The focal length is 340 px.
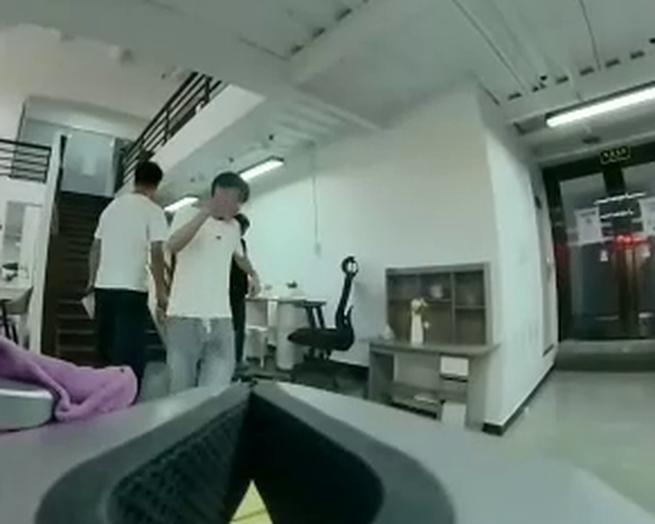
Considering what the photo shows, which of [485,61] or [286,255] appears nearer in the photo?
[485,61]

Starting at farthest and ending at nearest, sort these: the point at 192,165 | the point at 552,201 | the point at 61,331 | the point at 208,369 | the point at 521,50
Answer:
1. the point at 552,201
2. the point at 192,165
3. the point at 61,331
4. the point at 521,50
5. the point at 208,369

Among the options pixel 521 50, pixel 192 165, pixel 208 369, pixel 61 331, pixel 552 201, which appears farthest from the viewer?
pixel 552 201

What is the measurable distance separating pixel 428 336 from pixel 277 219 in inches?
92.49

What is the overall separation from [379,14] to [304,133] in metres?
1.99

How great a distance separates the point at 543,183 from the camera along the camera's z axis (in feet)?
14.53

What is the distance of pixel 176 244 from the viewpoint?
5.267 feet

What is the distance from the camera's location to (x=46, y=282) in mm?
2515

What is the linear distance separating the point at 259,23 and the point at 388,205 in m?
1.92

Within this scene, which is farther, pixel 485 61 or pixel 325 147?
pixel 325 147

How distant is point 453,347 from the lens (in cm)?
246.9

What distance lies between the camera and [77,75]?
5518 mm

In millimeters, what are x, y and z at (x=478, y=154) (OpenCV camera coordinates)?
(1226, -826, 2607)

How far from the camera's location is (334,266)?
360.8 cm

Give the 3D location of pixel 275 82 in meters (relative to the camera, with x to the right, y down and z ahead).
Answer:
(-0.340, -1.295, 2.221)

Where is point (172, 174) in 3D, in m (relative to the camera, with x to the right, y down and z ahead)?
(-2.046, -1.152, 4.091)

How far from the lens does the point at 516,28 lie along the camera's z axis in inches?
78.92

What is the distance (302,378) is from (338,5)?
299.7cm

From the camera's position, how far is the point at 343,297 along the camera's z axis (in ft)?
10.29

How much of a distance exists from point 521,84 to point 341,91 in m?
1.68

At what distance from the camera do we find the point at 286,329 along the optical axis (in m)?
3.46

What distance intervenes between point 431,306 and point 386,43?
2048 mm

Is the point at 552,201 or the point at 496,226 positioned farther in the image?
the point at 552,201
